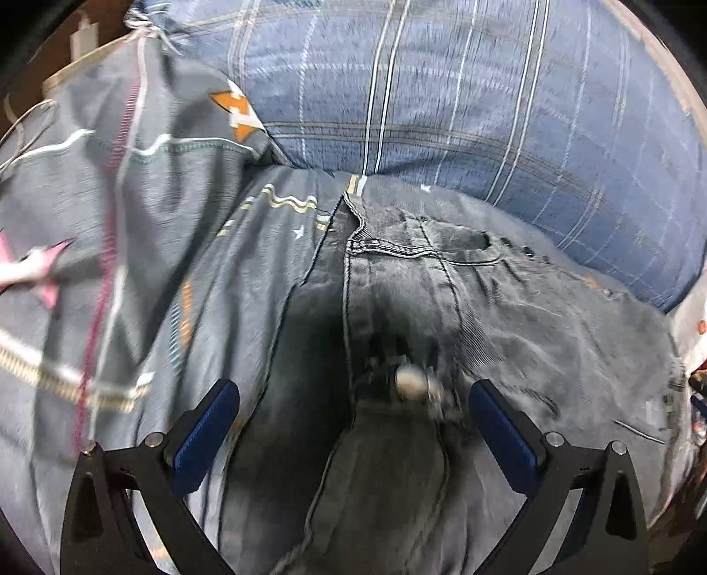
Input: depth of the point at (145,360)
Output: 0.144 metres.
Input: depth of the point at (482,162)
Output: 0.292 metres.
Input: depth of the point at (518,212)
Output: 0.332 metres.
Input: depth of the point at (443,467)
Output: 0.109 metres.
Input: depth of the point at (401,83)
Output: 0.234 metres.
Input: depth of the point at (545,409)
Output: 0.144 metres.
